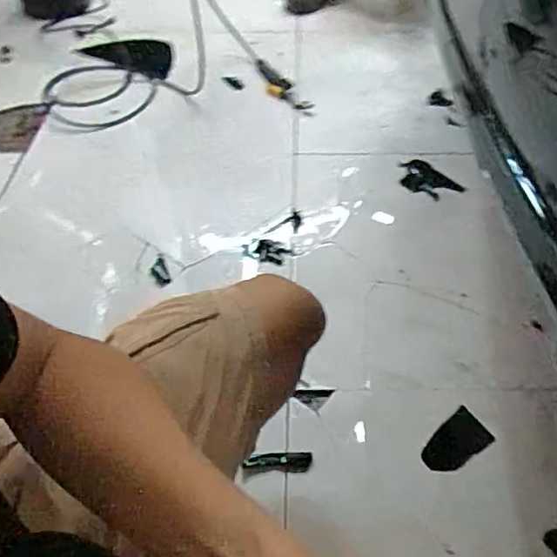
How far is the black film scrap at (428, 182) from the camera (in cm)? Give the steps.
Opposite edges: (411, 159), (462, 193)
Physical span ≈ 13.0 cm
Apparent span = √((462 − 411)² + (193 − 159)²) = 61 px
Focal length ≈ 560 px
Depth = focal length × physical span ÷ apparent span = 560 × 13.0 ÷ 61 = 119.3 cm
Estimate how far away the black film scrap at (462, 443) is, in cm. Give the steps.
Opposite edges: (429, 469), (479, 420)
Physical span ≈ 10.0 cm
Apparent span = √((479 − 429)² + (469 − 420)²) = 70 px
Depth = focal length × physical span ÷ apparent span = 560 × 10.0 ÷ 70 = 80.0 cm
